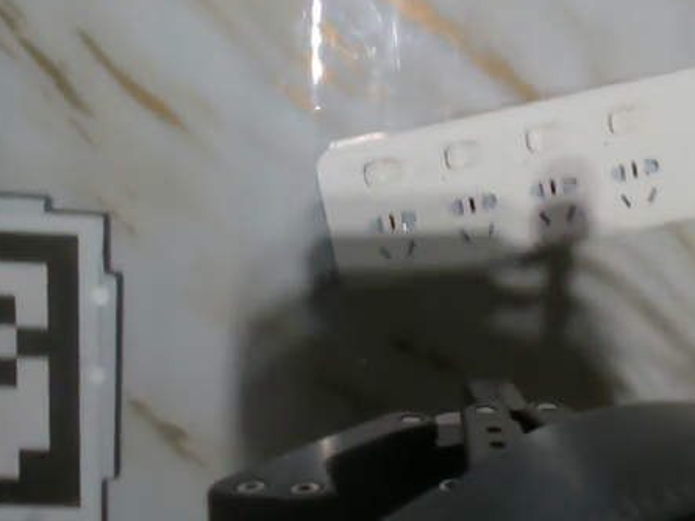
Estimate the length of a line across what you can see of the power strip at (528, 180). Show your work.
Physical span ≈ 7.0 cm
Edges: (513, 108), (541, 243)
Apparent span = √((541 - 513)² + (243 - 108)²) = 138 px
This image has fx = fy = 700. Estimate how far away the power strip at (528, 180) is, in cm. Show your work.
Distance = focal length × physical span / apparent span = 700 × 7.0 / 138 = 35.5 cm
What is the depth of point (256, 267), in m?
0.388
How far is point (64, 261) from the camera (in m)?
0.380
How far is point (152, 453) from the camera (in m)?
0.399
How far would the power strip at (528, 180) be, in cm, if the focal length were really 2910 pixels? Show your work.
Distance = focal length × physical span / apparent span = 2910 × 7.0 / 138 = 147.6 cm
